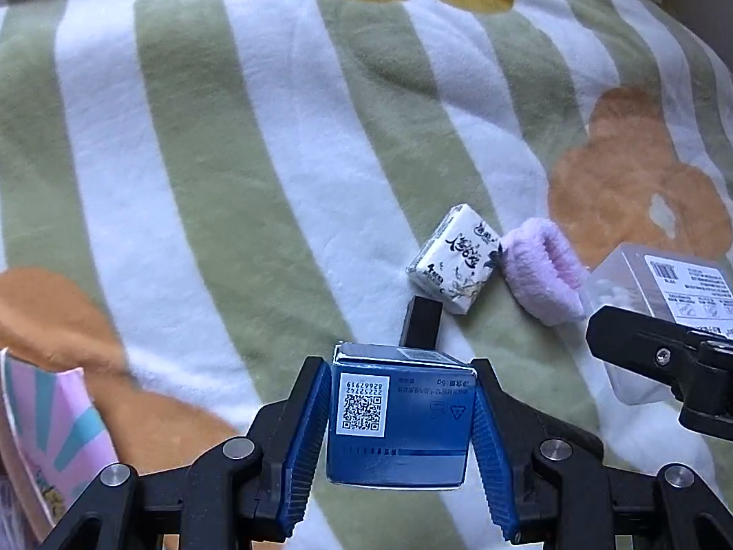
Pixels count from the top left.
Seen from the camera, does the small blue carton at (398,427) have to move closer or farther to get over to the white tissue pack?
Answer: farther
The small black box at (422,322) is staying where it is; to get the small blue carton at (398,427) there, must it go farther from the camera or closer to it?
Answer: farther
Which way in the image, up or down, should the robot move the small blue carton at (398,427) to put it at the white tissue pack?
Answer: up
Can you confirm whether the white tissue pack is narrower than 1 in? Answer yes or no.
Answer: no
